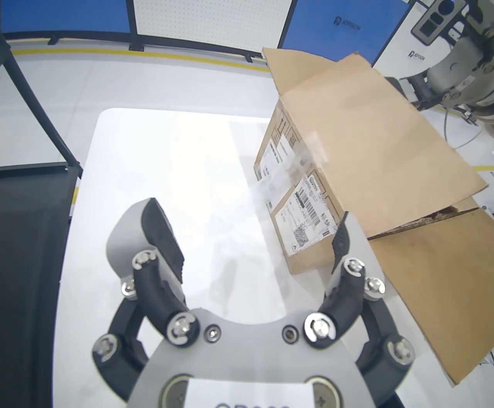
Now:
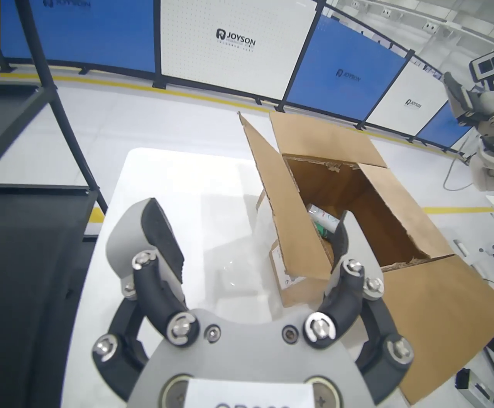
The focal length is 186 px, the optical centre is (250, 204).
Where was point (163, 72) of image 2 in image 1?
[139, 32]
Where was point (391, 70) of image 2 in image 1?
[392, 18]
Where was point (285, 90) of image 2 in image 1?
[278, 42]
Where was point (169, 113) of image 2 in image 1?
[150, 78]
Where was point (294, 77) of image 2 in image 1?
[287, 27]
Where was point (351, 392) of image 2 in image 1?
on the gripper
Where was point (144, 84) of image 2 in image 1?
[119, 48]
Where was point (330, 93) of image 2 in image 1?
[327, 45]
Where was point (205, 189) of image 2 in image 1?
[193, 151]
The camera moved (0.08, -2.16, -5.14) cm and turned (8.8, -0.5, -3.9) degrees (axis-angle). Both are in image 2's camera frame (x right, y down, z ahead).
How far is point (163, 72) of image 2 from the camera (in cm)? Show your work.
In image 1: (139, 32)
Lens distortion: too large to triangulate
Estimated depth ~ 205.0 cm
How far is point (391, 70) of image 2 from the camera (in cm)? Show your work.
In image 1: (392, 18)
Lens distortion: too large to triangulate
Estimated depth ~ 243.4 cm
